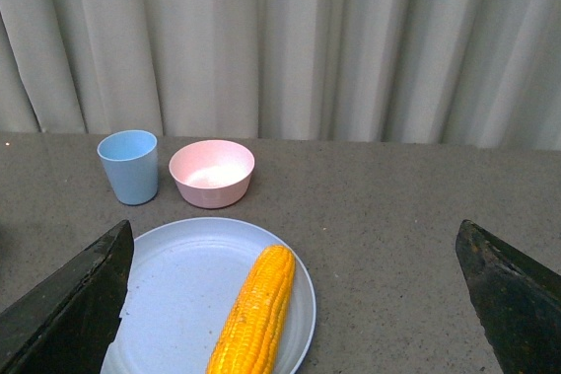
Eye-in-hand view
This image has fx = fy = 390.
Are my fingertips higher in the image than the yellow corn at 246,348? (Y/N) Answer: Y
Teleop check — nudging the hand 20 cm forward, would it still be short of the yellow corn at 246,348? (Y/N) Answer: N
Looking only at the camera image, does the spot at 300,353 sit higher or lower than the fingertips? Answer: lower
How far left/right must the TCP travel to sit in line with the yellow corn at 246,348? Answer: left: 1.5 cm
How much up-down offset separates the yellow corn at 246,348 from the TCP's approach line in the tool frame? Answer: down: 23.3 cm
